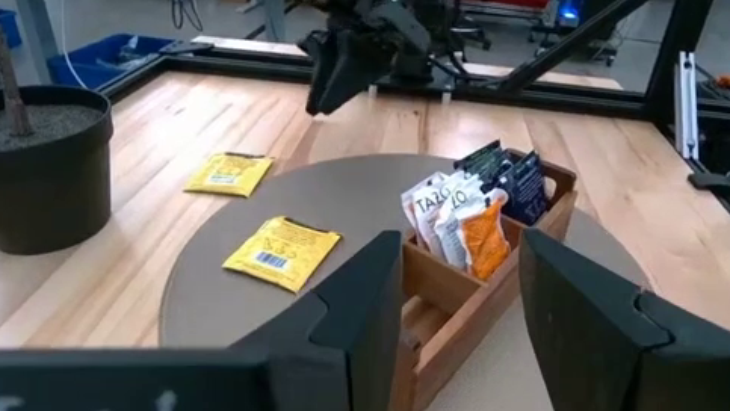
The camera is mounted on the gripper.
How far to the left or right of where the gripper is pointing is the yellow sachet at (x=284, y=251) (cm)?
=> 11.7 cm left
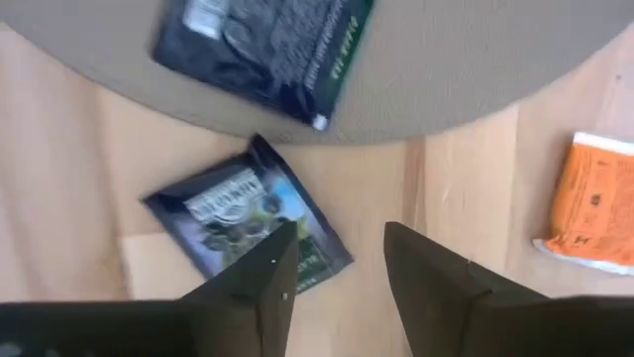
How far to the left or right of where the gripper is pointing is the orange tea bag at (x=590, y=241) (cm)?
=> 12.8 cm right
